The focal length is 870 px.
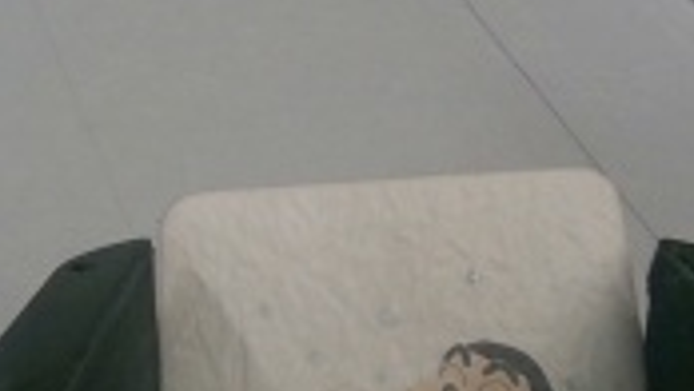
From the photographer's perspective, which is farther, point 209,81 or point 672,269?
point 209,81

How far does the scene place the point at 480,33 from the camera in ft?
0.661

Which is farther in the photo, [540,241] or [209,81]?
[209,81]

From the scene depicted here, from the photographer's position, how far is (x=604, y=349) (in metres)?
0.088

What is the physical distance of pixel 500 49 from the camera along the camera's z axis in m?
0.199

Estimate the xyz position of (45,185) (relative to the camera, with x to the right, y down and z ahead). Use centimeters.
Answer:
(-6.1, -0.2, 17.4)

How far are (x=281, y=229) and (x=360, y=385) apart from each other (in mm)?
18

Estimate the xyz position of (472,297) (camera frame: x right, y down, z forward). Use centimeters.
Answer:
(1.3, 1.1, 8.9)

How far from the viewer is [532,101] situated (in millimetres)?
190

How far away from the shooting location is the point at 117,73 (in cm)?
19.2

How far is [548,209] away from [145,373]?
0.046 metres

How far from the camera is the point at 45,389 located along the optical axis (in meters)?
0.066

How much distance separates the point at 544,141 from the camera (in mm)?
183

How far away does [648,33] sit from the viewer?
0.202 m

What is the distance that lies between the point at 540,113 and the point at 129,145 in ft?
0.285

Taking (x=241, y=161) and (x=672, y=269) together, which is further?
(x=241, y=161)

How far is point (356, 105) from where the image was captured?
0.188 metres

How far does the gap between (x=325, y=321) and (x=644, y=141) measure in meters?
0.118

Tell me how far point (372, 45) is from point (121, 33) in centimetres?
5.7

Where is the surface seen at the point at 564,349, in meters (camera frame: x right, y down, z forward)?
(0.022, 0.016, 0.088)

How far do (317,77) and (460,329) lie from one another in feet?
0.374
